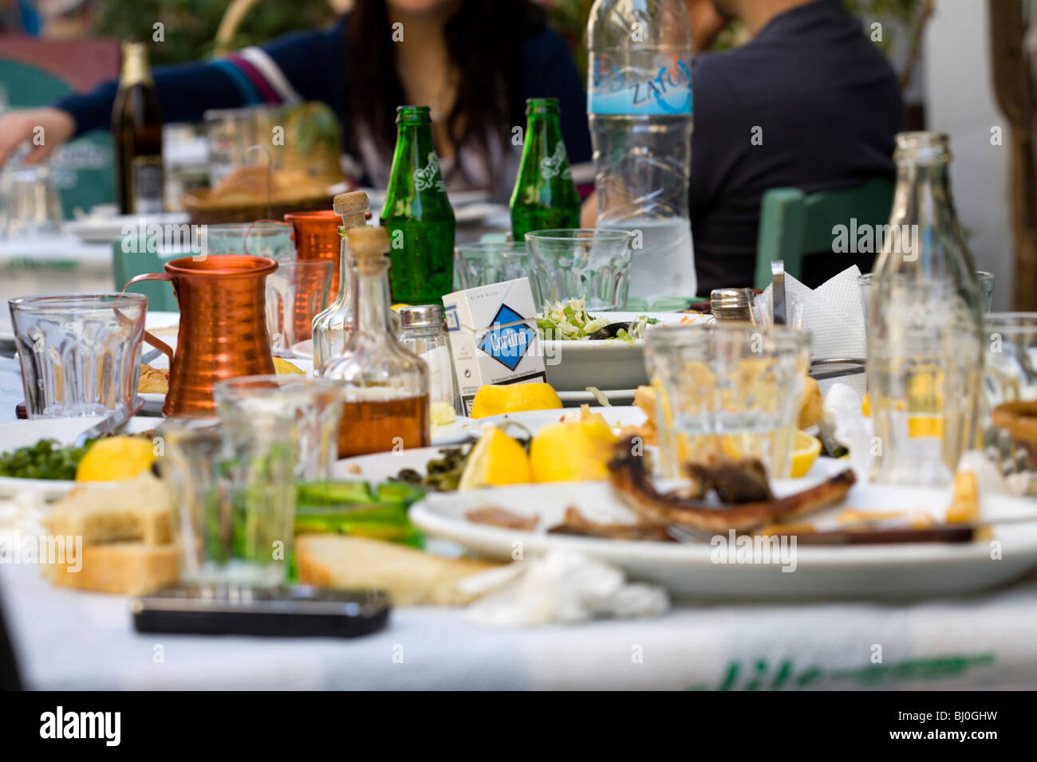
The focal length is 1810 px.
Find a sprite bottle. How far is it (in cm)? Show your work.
Pixel: (417, 214)
Edge pixels: (413, 106), (423, 303)
Size in the image = √((423 − 413)² + (303 − 106)²) = 197 px
Physical size ≈ 16.4 cm
Distance = focal length × physical size ÷ size in the image = 1810 × 16.4 ÷ 197 = 150.7 cm
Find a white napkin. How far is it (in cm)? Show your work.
Pixel: (558, 592)
Edge pixels: (459, 586), (668, 596)
Size in the image = √((668 − 459)² + (596 − 586)²) = 209 px
Physical size ≈ 9.5 cm
Distance = focal length × physical size ÷ size in the image = 1810 × 9.5 ÷ 209 = 82.3 cm
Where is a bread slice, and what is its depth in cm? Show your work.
Pixel: (383, 569)
Edge pixels: (296, 555), (493, 567)
Size in the image = √((493 − 296)² + (567 − 555)²) = 197 px
Physical size ≈ 9.2 cm
Distance = focal length × physical size ÷ size in the image = 1810 × 9.2 ÷ 197 = 84.5 cm
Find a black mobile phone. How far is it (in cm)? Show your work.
Pixel: (262, 612)
Edge pixels: (131, 610), (388, 612)
Size in the image = √((388 − 131)² + (612 − 610)²) = 257 px
Physical size ≈ 11.4 cm
Distance = focal length × physical size ÷ size in the image = 1810 × 11.4 ÷ 257 = 80.3 cm
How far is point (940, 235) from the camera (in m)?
0.949
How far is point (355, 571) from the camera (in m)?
0.834
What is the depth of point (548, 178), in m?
1.614
